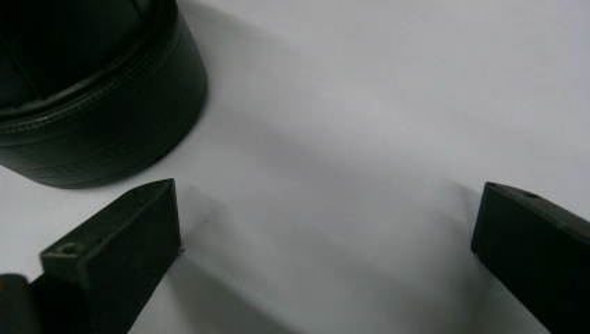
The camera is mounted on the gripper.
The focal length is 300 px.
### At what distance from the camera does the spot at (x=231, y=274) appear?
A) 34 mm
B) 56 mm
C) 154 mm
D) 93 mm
D

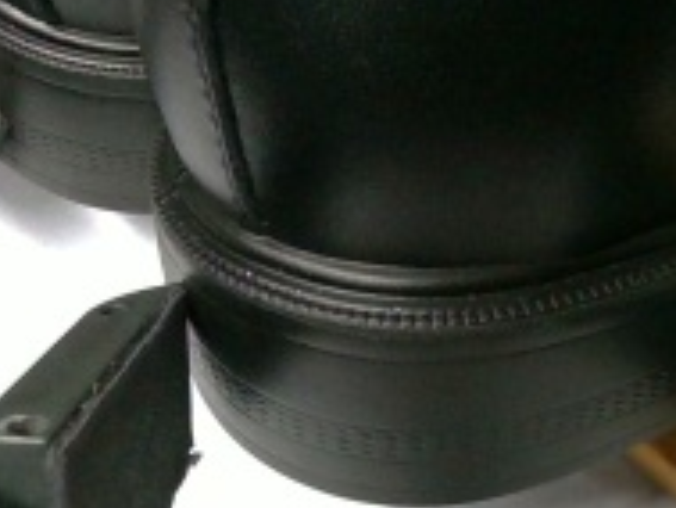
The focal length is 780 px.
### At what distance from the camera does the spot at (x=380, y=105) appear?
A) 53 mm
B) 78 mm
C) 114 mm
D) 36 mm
B

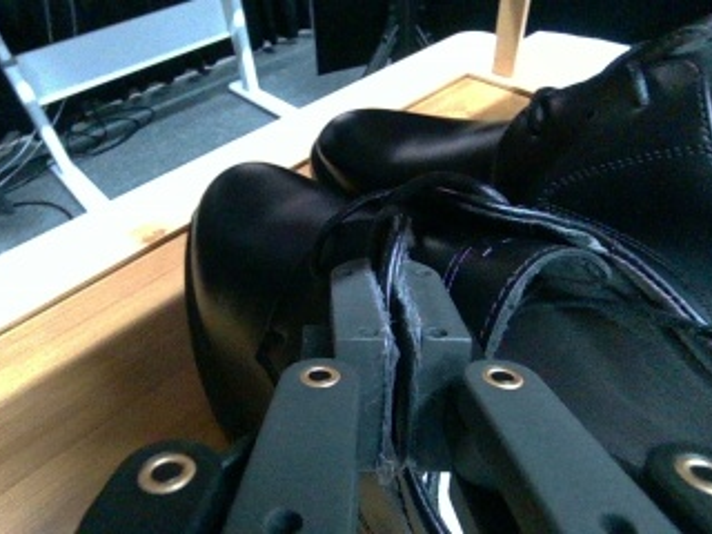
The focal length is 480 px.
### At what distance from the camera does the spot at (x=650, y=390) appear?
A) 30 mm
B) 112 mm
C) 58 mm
B

